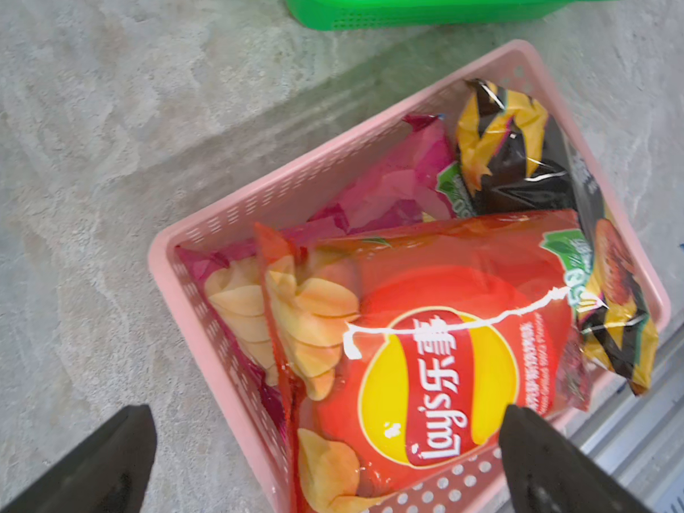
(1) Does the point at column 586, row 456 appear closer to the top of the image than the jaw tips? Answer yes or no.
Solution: no
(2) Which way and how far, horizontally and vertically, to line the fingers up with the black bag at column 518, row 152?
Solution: 0.121 m to the right, then 0.003 m up
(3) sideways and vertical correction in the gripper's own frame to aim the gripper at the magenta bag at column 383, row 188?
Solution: 0.037 m to the right, then 0.025 m down
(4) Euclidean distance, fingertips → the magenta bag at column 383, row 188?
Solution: 0.185 m
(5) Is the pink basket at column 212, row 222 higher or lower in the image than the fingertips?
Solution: higher
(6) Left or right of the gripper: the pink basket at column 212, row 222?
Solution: left
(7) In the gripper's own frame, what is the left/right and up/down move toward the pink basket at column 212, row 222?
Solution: 0.079 m to the left, then 0.040 m down
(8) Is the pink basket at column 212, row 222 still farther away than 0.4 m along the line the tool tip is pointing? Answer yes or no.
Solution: no
